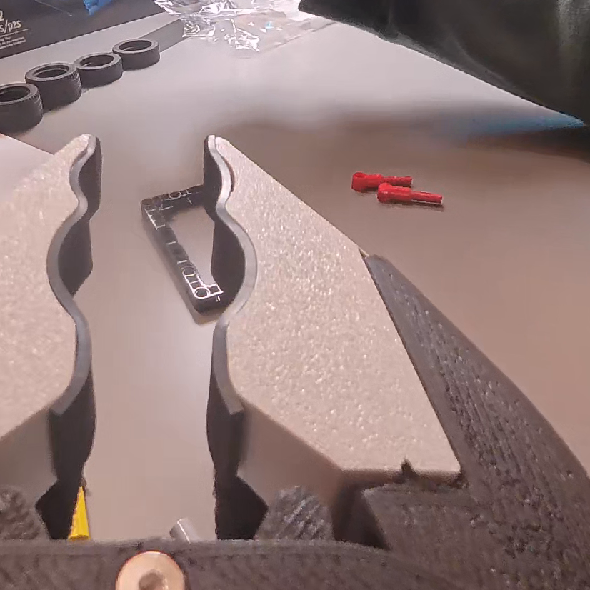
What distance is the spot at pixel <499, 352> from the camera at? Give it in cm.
25.4 centimeters.
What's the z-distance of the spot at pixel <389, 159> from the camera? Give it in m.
0.362 meters.
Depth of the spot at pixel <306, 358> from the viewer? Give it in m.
0.082 meters.
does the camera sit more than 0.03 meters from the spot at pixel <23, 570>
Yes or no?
Yes.
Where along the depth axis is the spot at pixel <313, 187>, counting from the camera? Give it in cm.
33.5 centimeters.
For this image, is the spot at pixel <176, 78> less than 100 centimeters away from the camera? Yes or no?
Yes.
